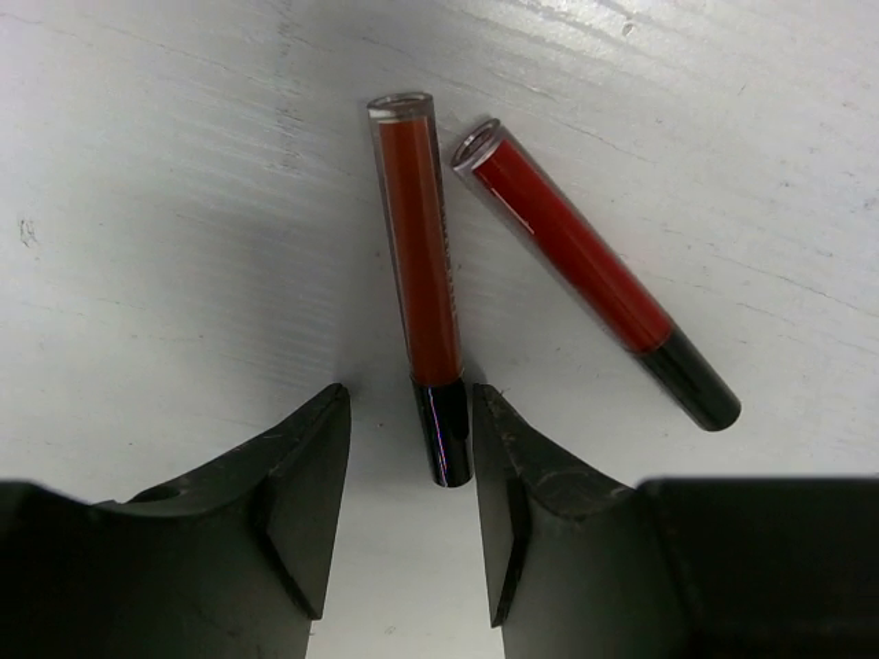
The estimated width of the slim tube near (492, 164) is 1.2 cm.
From where the picture was taken, the slim tube near (492, 164) is about 10.9 cm away.
